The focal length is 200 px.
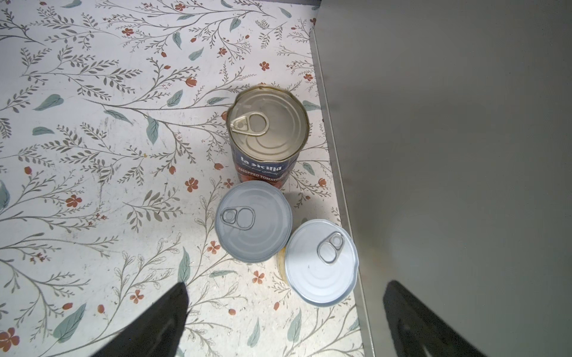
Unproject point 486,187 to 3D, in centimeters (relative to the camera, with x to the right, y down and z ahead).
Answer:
(11.1, 0.4, 11.1)

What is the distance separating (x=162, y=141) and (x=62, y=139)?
0.114 metres

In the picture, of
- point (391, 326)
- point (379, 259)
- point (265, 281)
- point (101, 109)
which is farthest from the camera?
point (101, 109)

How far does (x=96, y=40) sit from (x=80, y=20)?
0.044 meters

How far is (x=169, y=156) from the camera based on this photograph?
0.263 meters

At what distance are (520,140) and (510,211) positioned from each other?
3.3 cm

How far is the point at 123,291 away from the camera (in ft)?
0.700

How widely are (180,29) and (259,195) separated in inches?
12.11

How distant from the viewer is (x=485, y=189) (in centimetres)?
11.1

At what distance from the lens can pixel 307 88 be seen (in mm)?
331

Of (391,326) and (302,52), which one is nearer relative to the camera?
(391,326)

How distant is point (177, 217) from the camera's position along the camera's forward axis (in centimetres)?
24.3

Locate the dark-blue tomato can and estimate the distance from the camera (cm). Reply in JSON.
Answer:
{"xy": [268, 129], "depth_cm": 17.9}

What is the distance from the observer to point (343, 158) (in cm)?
26.2

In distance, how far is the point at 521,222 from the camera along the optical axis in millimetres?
98

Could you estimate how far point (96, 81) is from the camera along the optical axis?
0.910 feet

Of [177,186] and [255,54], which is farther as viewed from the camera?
[255,54]

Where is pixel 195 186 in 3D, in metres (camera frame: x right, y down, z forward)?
(-0.116, 0.010, 0.257)
